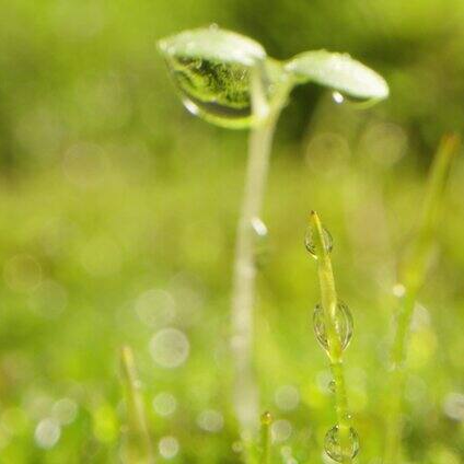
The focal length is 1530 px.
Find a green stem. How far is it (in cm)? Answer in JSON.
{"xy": [246, 259], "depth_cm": 7.6}
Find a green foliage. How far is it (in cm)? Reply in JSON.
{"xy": [339, 74], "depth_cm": 6.7}
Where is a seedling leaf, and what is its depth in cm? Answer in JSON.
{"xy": [215, 73], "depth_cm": 6.9}
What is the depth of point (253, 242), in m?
0.076
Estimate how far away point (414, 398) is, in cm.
9.5
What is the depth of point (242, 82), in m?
0.071
